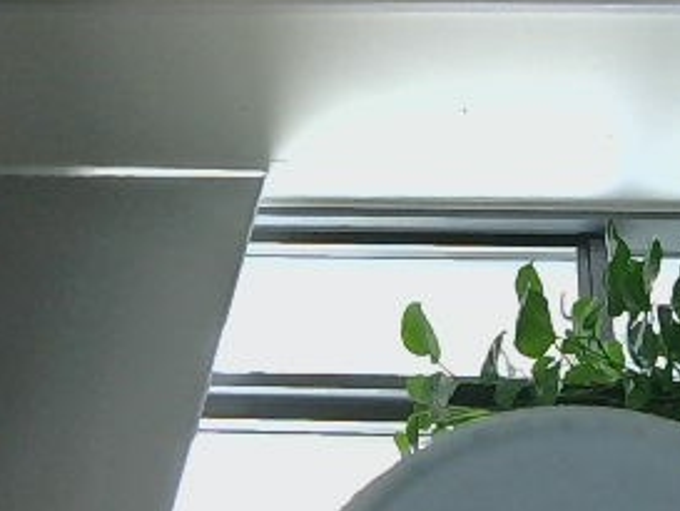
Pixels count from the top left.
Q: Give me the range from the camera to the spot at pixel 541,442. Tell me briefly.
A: I'd estimate 0.130 meters.
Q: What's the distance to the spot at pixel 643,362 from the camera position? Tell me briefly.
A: It's roughly 3.087 meters from the lens.
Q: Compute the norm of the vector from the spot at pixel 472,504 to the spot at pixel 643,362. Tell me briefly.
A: Approximately 3.082 meters.
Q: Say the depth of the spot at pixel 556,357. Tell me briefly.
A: The camera is 3.232 meters from the spot at pixel 556,357.
